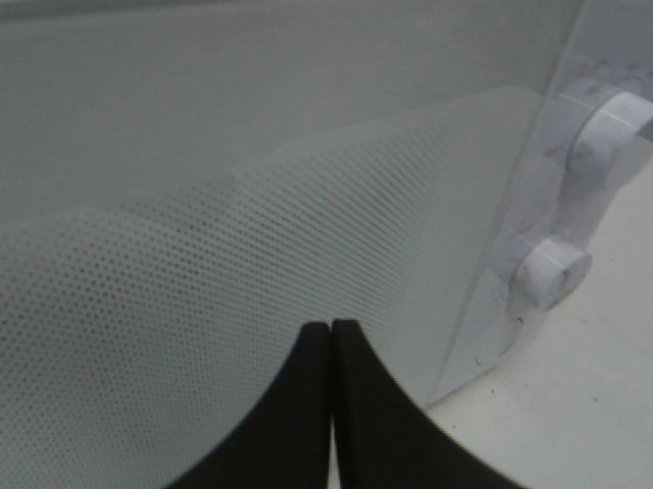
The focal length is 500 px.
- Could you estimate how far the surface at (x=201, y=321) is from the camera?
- It's roughly 14.7 cm from the lens.
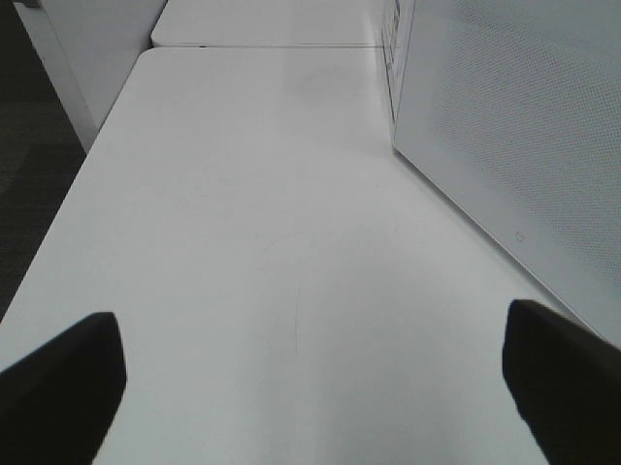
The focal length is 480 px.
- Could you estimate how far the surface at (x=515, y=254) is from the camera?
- It's roughly 43.0 cm from the lens.
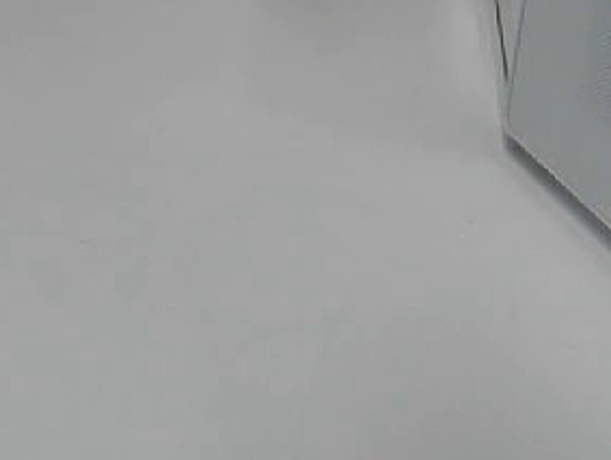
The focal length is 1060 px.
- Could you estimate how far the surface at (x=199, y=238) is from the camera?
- It's roughly 51.0 cm from the lens.
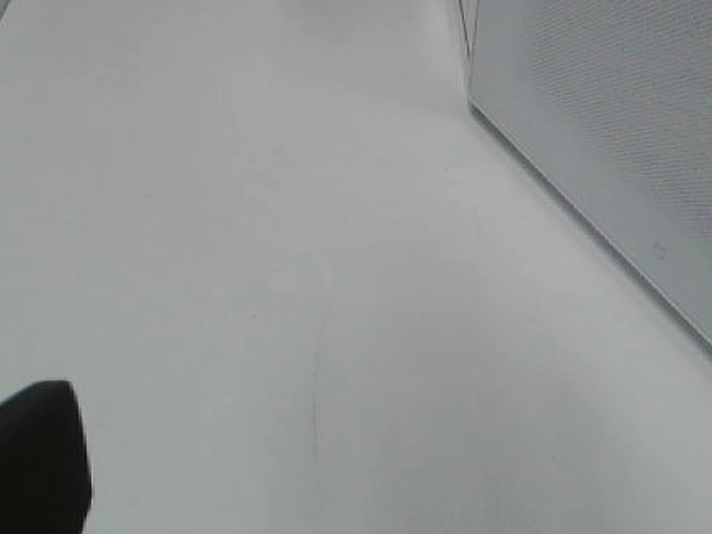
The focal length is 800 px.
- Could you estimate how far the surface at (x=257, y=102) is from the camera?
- It's roughly 54.8 cm from the lens.
